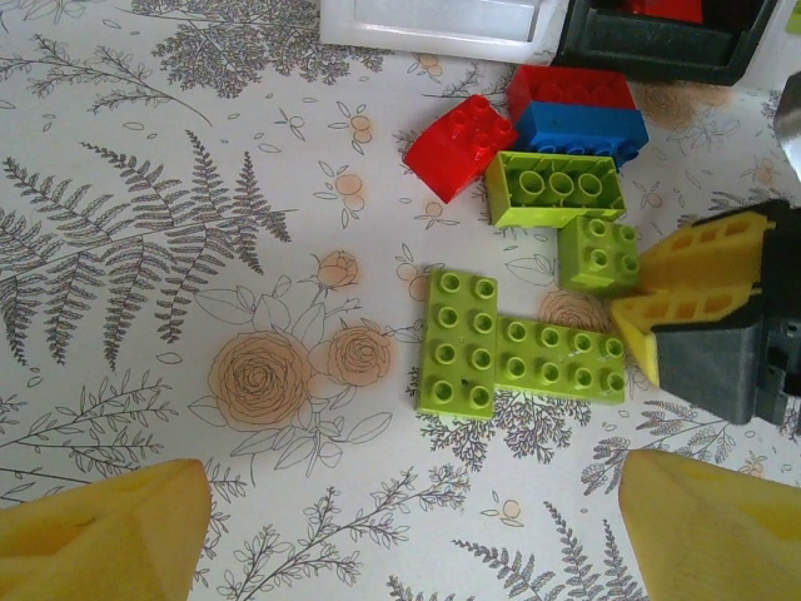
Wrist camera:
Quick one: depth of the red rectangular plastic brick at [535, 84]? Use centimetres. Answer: 25 cm
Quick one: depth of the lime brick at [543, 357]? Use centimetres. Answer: 22 cm
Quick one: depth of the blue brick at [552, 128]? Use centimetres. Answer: 23 cm
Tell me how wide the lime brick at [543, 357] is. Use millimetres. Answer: 32 mm
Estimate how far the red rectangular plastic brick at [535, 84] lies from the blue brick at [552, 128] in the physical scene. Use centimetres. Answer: 4 cm
